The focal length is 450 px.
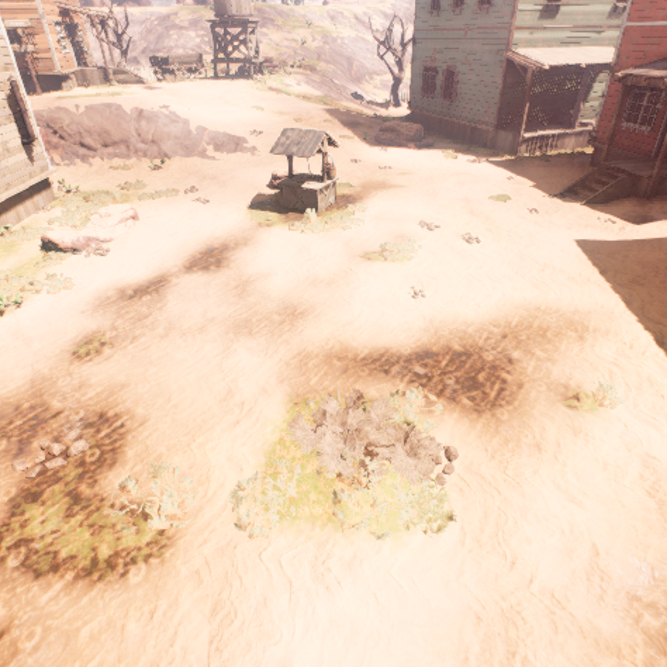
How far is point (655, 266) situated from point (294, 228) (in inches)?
364

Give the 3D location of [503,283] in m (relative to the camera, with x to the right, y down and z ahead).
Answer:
(3.78, -1.13, 9.95)

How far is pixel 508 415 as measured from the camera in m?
6.61

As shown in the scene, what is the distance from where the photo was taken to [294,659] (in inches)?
166

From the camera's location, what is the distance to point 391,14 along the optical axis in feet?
181

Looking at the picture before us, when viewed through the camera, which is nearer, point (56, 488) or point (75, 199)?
point (56, 488)

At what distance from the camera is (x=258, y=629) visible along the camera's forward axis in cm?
444

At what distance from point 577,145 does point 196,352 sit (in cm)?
2099

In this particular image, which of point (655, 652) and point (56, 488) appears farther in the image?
point (56, 488)

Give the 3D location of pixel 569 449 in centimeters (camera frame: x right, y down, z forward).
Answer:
(315, 154, 607)

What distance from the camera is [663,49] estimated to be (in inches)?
566

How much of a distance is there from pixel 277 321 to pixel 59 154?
17164mm

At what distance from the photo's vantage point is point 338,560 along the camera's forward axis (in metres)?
4.96

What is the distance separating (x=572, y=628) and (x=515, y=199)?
521 inches

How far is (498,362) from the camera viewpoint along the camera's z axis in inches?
301

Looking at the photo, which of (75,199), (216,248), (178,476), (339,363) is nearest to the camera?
(178,476)

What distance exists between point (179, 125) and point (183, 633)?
833 inches

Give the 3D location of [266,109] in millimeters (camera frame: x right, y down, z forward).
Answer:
(-3871, -13051, 25579)

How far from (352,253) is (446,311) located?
3.37 meters

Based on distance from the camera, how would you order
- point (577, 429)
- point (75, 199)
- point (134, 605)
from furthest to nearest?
1. point (75, 199)
2. point (577, 429)
3. point (134, 605)

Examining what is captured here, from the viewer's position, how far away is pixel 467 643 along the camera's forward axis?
169 inches

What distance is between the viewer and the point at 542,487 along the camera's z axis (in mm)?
5579

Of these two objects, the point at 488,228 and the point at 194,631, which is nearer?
the point at 194,631
